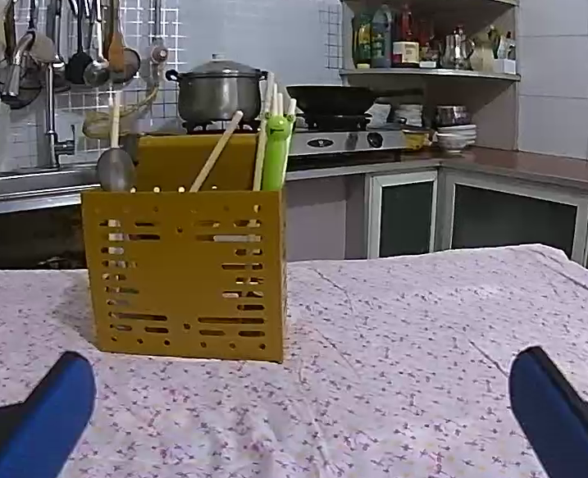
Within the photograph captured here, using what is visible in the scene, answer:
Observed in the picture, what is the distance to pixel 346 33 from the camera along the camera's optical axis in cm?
200.4

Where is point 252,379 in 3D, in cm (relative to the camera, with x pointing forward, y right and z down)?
(34.9, -2.9, 10.0)

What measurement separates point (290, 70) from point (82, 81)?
84.7 centimetres

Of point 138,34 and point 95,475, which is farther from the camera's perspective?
point 138,34

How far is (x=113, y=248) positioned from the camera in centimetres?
36.4

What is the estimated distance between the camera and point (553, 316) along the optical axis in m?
0.423

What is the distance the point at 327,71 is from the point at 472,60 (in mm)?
598

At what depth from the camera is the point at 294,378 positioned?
35.1 centimetres

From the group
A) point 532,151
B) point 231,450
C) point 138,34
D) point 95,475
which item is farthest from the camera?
point 532,151

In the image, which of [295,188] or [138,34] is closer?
[295,188]

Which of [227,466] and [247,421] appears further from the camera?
[247,421]

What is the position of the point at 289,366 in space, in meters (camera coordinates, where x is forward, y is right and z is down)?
(0.368, -0.004, 0.094)

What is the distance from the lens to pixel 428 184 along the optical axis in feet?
5.271

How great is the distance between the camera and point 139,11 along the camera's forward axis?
151.9 cm

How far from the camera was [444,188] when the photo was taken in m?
1.603

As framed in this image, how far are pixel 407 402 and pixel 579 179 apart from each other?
1.183 meters

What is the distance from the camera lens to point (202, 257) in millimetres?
362

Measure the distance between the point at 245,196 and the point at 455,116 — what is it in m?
1.869

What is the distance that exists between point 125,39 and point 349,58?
3.127 ft

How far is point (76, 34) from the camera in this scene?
134.9cm

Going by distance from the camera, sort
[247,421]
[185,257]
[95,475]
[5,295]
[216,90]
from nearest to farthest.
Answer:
[95,475] → [247,421] → [185,257] → [5,295] → [216,90]

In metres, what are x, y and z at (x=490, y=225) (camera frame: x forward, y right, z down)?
(1.515, 0.618, -0.038)

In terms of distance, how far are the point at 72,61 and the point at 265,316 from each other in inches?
50.56
